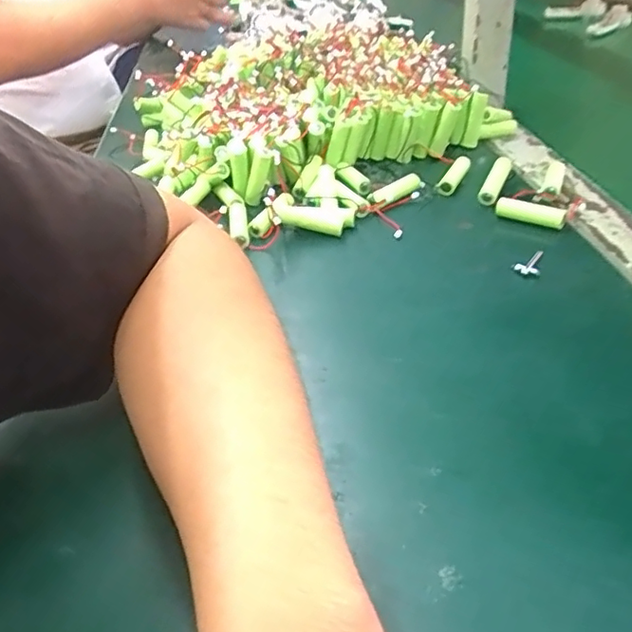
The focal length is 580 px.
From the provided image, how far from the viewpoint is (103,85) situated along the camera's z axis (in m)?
0.991

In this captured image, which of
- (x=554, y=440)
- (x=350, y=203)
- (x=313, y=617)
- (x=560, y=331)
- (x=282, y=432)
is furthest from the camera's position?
(x=350, y=203)

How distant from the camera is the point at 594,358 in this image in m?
0.328

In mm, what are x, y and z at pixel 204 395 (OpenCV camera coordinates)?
(-46, 32, 240)

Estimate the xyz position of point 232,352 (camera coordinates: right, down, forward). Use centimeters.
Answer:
(-3.7, 1.6, 26.1)

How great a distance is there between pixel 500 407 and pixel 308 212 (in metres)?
0.228

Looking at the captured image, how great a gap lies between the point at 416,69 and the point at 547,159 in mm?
173

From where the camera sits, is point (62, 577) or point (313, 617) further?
point (62, 577)

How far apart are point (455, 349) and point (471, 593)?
147 millimetres

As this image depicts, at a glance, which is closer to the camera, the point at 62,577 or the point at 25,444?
the point at 62,577

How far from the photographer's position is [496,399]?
1.024ft

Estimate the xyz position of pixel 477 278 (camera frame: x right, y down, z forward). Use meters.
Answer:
(0.110, -0.026, 0.398)

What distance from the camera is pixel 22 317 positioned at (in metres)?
0.242

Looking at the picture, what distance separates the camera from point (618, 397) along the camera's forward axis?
11.92 inches

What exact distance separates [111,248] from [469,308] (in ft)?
0.715

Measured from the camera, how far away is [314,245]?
0.451 m

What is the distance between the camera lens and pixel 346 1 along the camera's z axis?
1.113 metres

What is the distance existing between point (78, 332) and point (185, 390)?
66 millimetres

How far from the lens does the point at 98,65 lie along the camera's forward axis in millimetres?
1002

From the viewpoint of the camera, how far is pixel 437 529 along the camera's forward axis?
25.3 centimetres

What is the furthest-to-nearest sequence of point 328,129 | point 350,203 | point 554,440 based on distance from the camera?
point 328,129 → point 350,203 → point 554,440

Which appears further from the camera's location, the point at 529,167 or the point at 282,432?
the point at 529,167

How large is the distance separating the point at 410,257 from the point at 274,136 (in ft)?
0.552
